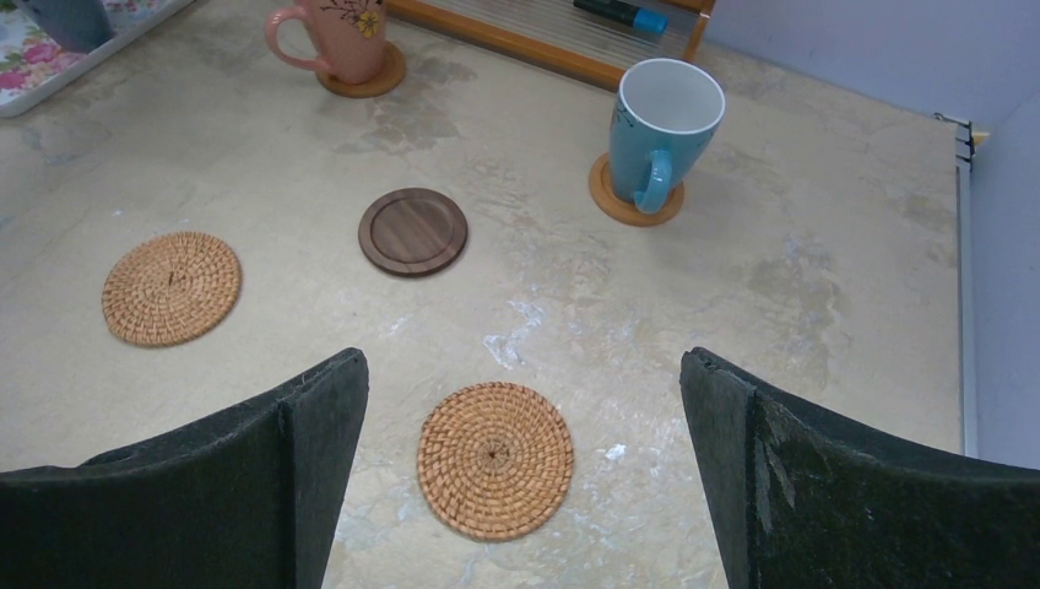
grip width for the dark brown coaster at [413, 230] - 8.8 cm.
width across the tan coaster at [496, 450] - 10.5 cm.
